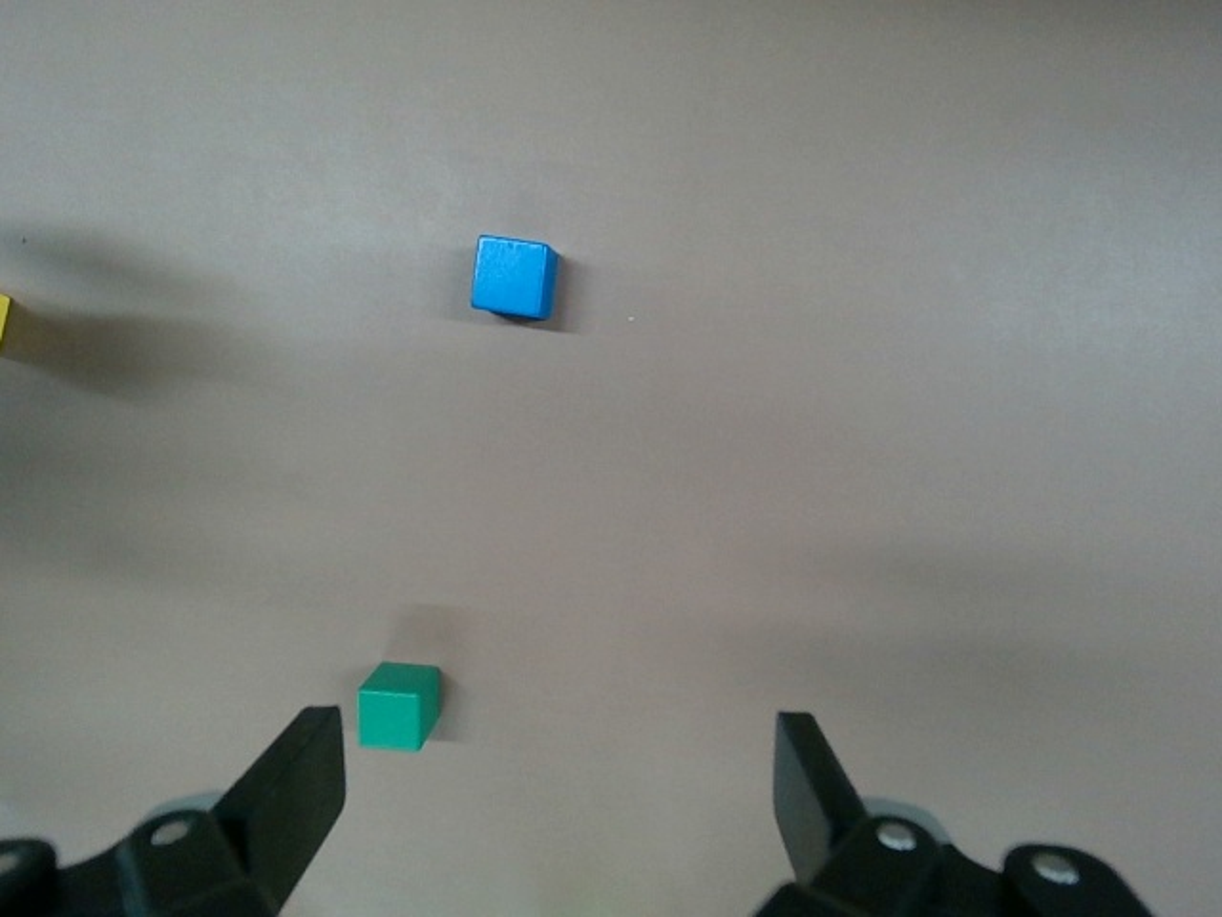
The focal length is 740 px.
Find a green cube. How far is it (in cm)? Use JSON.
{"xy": [401, 696], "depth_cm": 56.2}
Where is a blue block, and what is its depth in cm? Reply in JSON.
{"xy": [516, 268], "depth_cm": 50.3}
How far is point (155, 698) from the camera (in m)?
0.626
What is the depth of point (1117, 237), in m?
0.525
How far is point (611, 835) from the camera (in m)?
0.625
